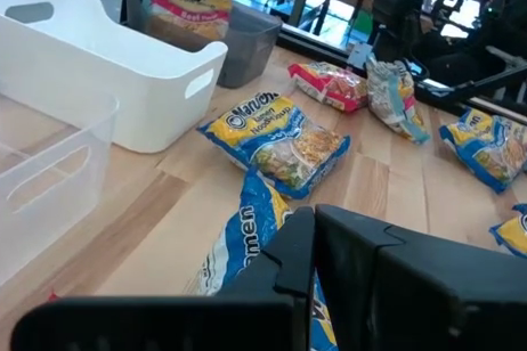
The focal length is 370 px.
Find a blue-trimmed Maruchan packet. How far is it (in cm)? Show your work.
Location: (270, 139)
Endpoints: (230, 110), (327, 173)
Span in pixels = sqrt((327 - 230)^2 + (173 - 110)^2) = 116 px
Actual span: about 11.6 cm
Distance from the camera = focal length * actual span / span in pixels = 370 * 11.6 / 116 = 37.0 cm
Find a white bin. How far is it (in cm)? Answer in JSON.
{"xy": [73, 52], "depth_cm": 29.6}
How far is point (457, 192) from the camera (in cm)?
46.1
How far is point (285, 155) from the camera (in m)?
0.346
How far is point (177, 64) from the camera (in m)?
0.418
